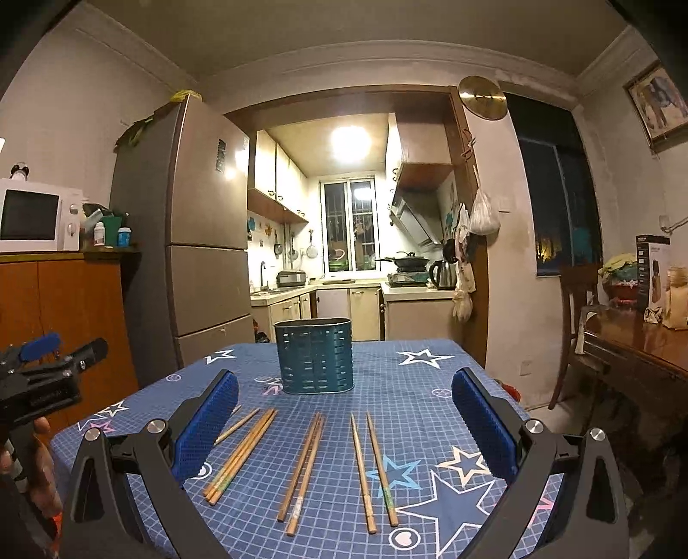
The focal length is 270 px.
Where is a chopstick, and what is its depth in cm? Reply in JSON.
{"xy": [371, 428], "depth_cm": 35.3}
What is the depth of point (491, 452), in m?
0.068
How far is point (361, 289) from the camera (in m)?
3.136
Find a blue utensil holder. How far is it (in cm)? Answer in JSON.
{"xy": [314, 348], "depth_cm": 48.6}
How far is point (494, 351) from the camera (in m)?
1.335
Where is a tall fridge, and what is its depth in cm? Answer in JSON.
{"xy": [180, 181], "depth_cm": 83.2}
